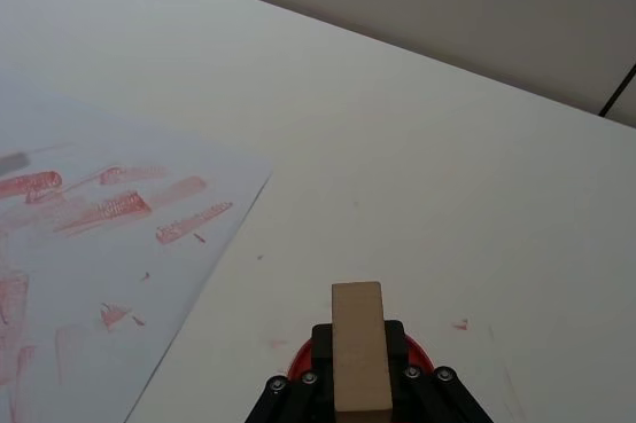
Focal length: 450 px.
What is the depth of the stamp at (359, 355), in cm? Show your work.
Actual size ~ 1.8 cm
Edge pixels: (331, 357), (387, 354)
Apparent size = sqrt((387 - 331)**2 + (357 - 354)**2) = 56 px
Distance from the camera = focal length * actual size / apparent size = 450 * 1.8 / 56 = 14.5 cm
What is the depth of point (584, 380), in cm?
20.3
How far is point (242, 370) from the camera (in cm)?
18.9
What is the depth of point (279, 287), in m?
0.22
